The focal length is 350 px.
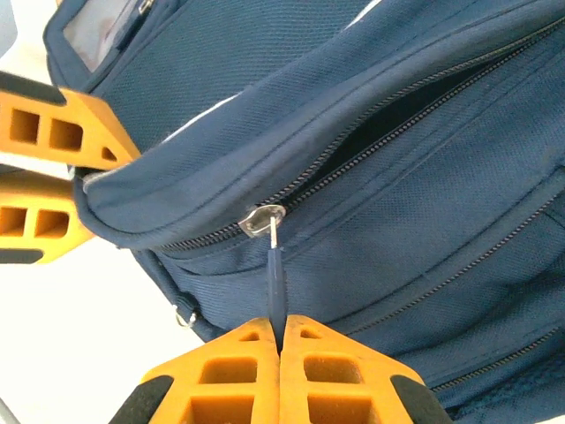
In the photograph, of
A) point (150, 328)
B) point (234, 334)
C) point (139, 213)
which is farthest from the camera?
point (150, 328)

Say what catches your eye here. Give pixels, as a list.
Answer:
- metal slider [261,218]

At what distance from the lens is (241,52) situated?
0.166 metres

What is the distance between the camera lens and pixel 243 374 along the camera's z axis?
73 millimetres

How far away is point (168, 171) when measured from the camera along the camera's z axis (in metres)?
0.117

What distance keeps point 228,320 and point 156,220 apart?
0.046 meters

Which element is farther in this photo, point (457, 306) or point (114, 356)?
point (114, 356)

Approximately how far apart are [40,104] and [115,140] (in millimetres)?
25

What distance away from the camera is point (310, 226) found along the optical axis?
0.120 m

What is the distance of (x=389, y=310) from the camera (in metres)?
0.127

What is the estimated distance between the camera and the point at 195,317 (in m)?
0.137

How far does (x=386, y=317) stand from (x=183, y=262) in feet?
0.255

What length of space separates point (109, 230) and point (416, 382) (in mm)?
105

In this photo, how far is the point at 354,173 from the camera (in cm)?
11.7

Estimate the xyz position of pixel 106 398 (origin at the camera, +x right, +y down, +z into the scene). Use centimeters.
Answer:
(-14.3, 15.5, 28.3)

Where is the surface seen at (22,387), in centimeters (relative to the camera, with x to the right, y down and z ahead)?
(-24.5, 16.9, 32.8)

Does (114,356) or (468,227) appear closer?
(468,227)

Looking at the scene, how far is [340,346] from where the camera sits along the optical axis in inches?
2.94
